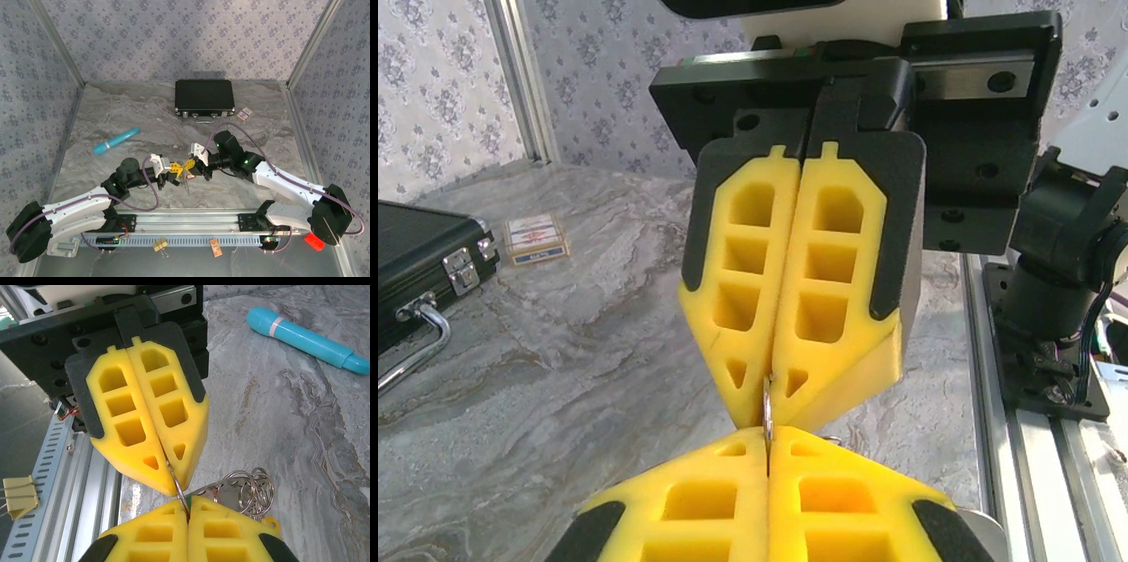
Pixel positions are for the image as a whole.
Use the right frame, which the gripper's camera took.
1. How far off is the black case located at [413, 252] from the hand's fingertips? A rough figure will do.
43 cm
